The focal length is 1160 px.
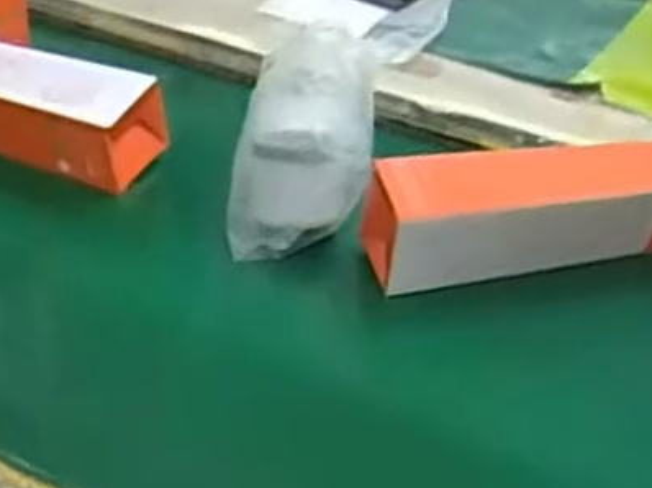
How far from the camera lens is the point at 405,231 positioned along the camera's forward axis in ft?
2.185

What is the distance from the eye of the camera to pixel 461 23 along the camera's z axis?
3.154 feet

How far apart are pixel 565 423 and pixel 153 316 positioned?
25.9cm

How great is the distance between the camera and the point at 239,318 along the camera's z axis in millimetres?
719

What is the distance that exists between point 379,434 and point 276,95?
23.9cm

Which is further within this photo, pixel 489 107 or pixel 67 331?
pixel 489 107

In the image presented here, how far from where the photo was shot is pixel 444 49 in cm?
92.9

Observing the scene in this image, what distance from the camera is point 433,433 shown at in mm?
654

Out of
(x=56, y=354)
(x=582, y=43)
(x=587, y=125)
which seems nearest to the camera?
(x=56, y=354)

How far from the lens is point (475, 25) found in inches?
37.81

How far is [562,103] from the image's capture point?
0.850 m

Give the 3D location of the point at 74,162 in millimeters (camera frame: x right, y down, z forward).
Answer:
(-166, -54, 772)

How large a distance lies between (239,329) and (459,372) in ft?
0.447

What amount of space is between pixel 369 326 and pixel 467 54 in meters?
0.286

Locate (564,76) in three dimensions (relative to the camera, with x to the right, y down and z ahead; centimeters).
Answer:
(18.5, -13.0, 90.1)

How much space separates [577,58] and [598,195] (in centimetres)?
25.4

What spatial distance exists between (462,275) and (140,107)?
0.243 metres

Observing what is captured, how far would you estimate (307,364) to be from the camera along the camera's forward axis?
0.701 meters

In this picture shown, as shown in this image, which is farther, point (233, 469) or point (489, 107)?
point (489, 107)

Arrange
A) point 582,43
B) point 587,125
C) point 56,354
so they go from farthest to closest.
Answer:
point 582,43 → point 587,125 → point 56,354

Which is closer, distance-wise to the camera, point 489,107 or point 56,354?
point 56,354

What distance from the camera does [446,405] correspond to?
674mm

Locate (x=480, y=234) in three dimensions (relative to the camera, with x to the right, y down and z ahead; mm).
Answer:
(91, -5, 686)
